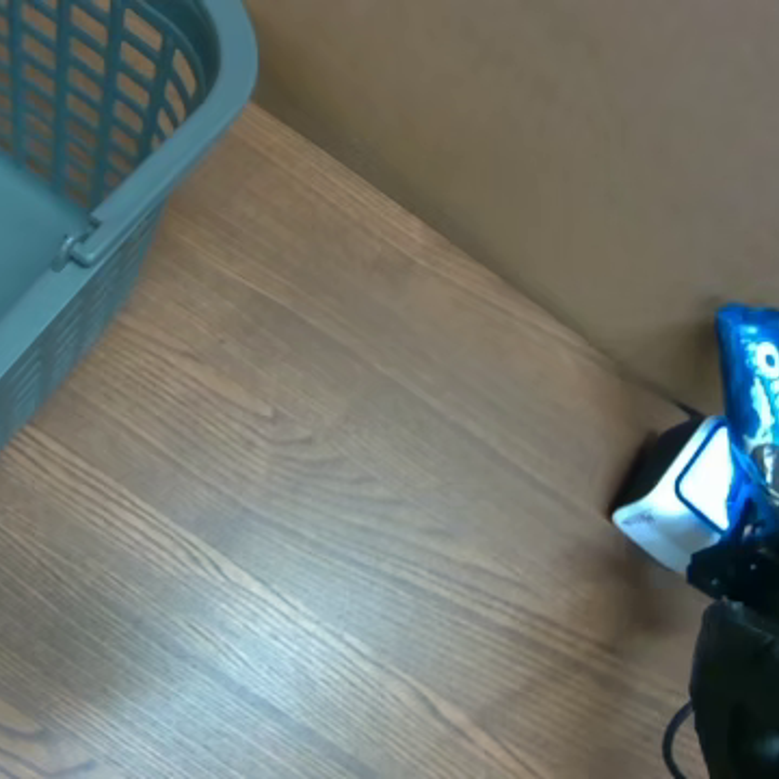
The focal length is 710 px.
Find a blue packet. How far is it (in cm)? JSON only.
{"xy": [747, 325], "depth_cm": 56.7}
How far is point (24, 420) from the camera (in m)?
0.484
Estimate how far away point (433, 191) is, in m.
0.674
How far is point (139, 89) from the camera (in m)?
0.434
